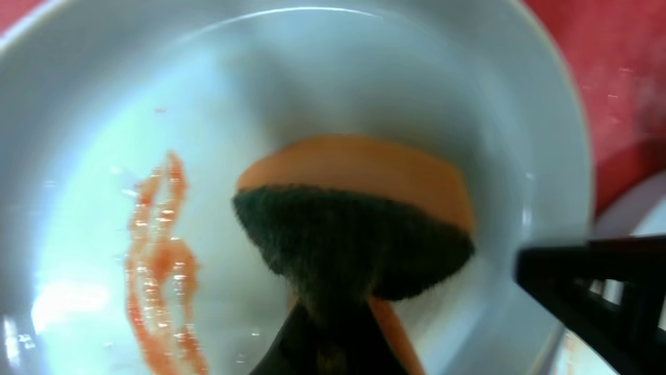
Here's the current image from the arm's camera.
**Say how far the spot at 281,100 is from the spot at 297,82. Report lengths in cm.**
Approx. 0.6 centimeters.

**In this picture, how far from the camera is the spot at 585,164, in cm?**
Approx. 11.3 centimeters.

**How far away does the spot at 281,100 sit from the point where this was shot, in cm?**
Approx. 9.0 centimeters.

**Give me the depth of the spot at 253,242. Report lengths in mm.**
Approx. 96 millimeters.

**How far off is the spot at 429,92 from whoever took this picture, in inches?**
Approx. 4.1 inches.

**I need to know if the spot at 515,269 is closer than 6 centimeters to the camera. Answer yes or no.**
No.

